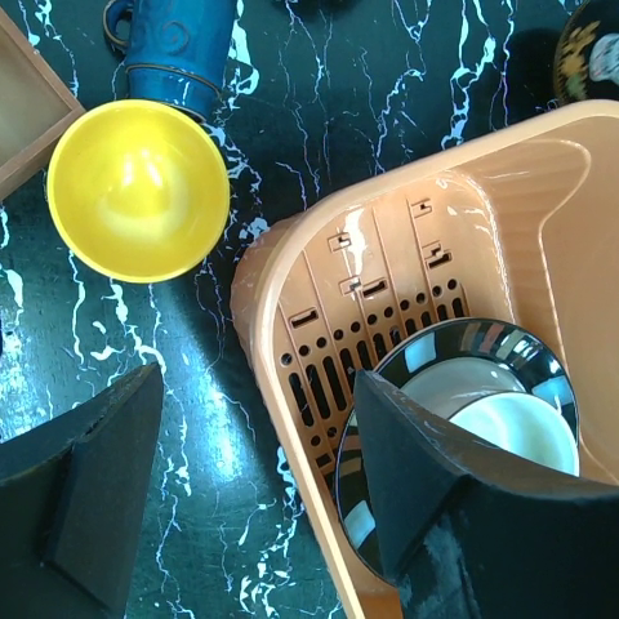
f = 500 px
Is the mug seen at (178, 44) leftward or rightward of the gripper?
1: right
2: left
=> 2
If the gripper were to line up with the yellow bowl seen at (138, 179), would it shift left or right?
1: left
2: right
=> 1
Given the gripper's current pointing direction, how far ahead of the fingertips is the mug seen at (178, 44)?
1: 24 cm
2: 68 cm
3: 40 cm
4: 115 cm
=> 1
